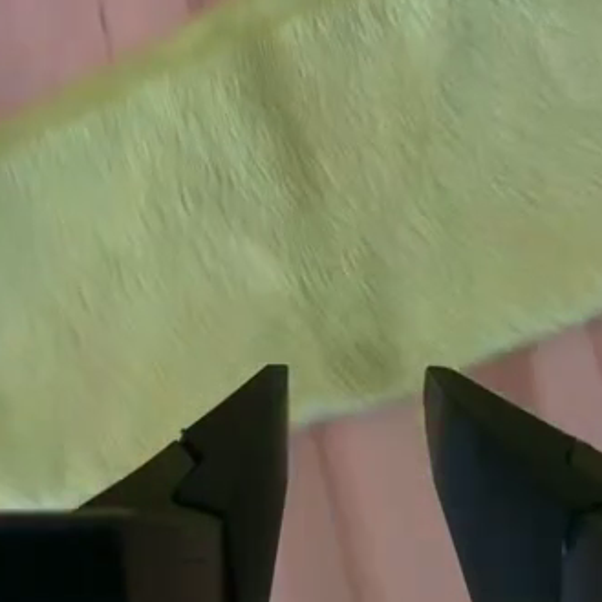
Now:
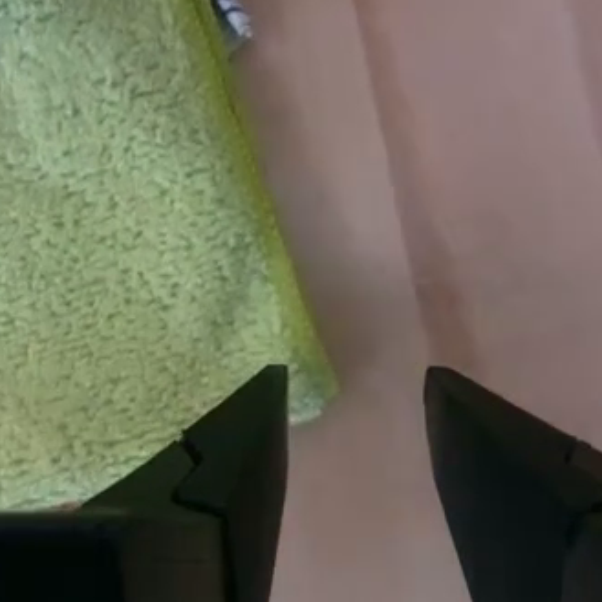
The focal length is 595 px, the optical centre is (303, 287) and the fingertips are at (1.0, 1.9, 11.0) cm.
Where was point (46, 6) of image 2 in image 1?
out of view
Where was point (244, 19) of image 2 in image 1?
out of view
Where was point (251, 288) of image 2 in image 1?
out of view
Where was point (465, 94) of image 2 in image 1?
out of view
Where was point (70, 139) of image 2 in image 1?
[592, 78]
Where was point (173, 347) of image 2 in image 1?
out of view
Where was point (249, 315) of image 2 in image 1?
out of view
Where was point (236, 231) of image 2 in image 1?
out of view
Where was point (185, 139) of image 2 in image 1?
out of view
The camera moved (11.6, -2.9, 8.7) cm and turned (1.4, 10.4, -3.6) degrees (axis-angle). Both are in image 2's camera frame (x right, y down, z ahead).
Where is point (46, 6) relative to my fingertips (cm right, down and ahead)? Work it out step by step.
In image 1: out of view, so can't triangulate
Depth by eye ≈ 13.2 cm
Right of the camera = (x − centre x) × depth ÷ focal length = (46 − 303) × 13.2 ÷ 595 = -5.7 cm
Down from the camera = (y − centre y) × depth ÷ focal length = (6 − 287) × 13.2 ÷ 595 = -6.2 cm
From the fingertips = (right, down, depth) − fingertips = (-5.7, -6.2, 13.2) − (1.0, 1.9, 11.0) = (-6.7, -8.1, 2.2) cm
If I closed now, would that point be between the fingertips? no
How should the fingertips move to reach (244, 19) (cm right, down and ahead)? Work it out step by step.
In image 1: out of view, so can't triangulate
Depth by eye ≈ 12.8 cm
Right of the camera = (x − centre x) × depth ÷ focal length = (244 − 303) × 12.8 ÷ 595 = -1.3 cm
Down from the camera = (y − centre y) × depth ÷ focal length = (19 − 287) × 12.8 ÷ 595 = -5.8 cm
From the fingertips = (right, down, depth) − fingertips = (-1.3, -5.8, 12.8) − (1.0, 1.9, 11.0) = (-2.3, -7.7, 1.8) cm
If I closed now, would that point be between the fingertips? no
